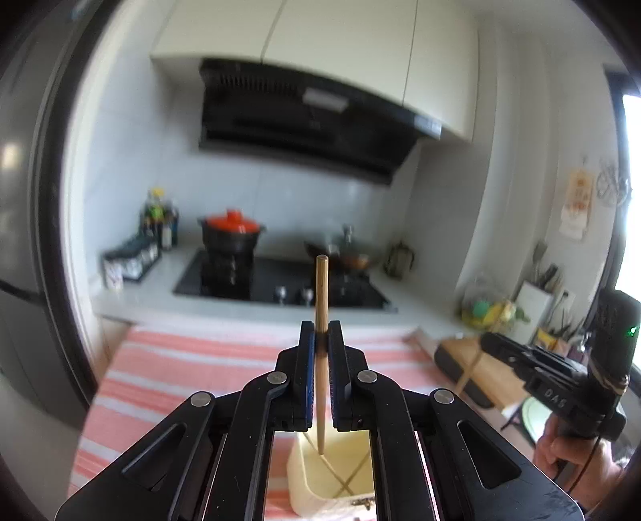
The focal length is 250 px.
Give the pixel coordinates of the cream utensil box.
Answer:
(321, 487)

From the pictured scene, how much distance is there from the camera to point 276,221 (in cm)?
111.2

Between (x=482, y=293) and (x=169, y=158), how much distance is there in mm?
1429

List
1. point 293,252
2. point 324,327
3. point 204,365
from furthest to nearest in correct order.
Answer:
point 293,252 > point 204,365 > point 324,327

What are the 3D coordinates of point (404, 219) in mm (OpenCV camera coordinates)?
(465, -248, 1274)

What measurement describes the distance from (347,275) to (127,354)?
0.745 meters

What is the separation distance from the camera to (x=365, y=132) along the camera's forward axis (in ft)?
2.916

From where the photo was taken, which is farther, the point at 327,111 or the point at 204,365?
the point at 327,111

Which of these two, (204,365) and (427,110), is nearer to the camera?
(204,365)

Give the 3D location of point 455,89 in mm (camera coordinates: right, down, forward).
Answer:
(564, -726, 708)

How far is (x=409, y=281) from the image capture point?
118.3cm

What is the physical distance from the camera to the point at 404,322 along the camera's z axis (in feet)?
2.585

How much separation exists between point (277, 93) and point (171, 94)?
487 millimetres

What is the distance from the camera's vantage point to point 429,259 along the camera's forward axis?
3.486 ft

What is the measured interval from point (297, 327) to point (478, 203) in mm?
809

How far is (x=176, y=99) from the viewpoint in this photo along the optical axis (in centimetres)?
78.0

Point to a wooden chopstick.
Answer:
(321,361)

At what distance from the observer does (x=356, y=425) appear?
6.6cm

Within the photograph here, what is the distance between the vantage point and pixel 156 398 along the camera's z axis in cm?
34.8
